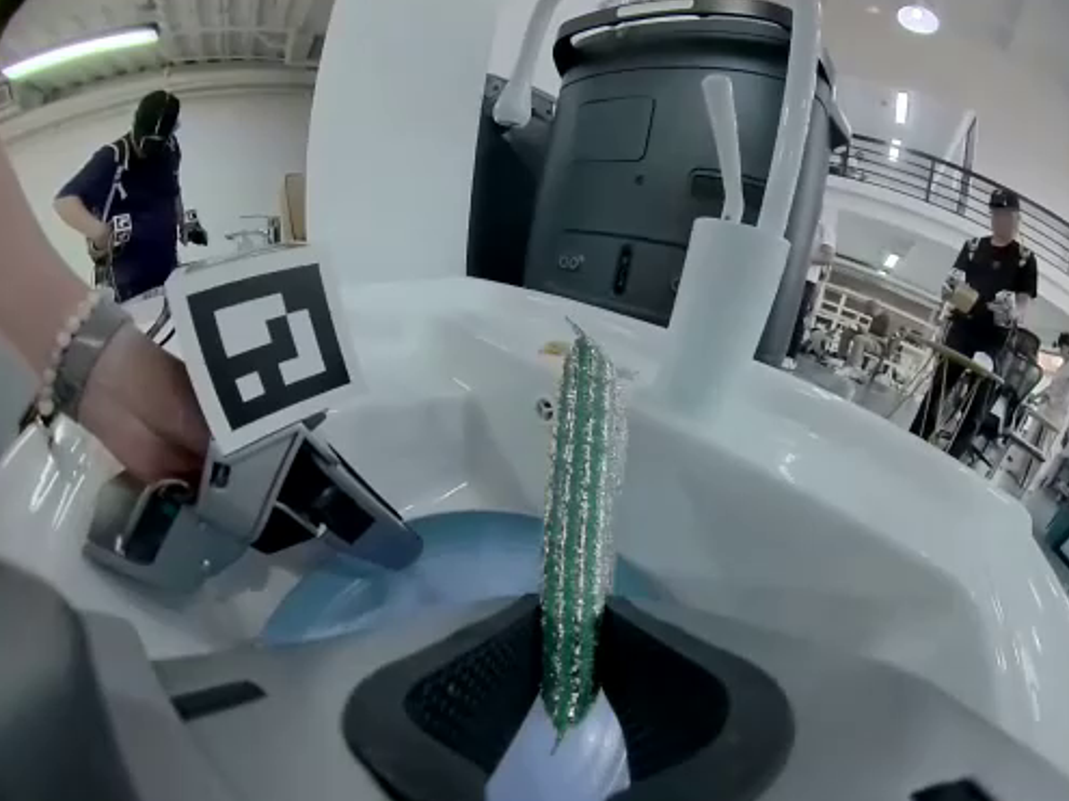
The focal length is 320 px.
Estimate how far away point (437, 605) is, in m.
0.195
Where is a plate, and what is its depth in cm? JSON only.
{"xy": [478, 562], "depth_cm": 22.4}
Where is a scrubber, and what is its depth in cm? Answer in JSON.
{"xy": [579, 530], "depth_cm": 9.9}
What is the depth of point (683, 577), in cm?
19.6
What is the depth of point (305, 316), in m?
0.103
